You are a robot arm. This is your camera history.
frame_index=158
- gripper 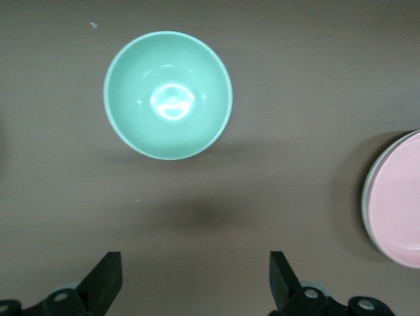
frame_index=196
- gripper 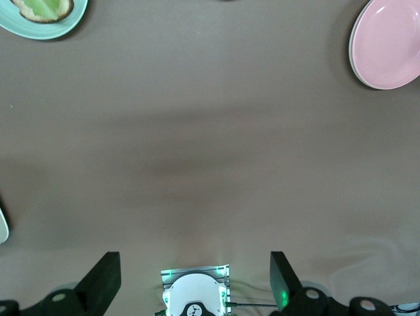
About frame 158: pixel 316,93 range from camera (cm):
33.8
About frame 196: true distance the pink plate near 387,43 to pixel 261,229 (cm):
51.5
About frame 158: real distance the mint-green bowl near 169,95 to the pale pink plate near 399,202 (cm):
34.9
